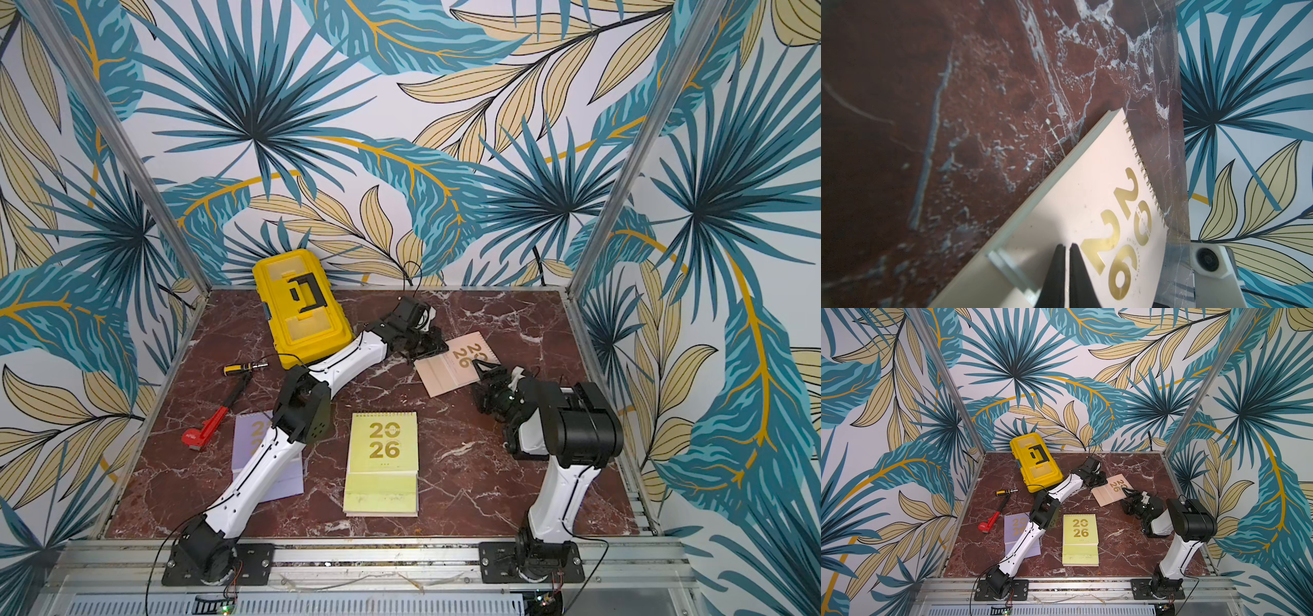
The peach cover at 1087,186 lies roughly 1.6 inches from the fingertips.
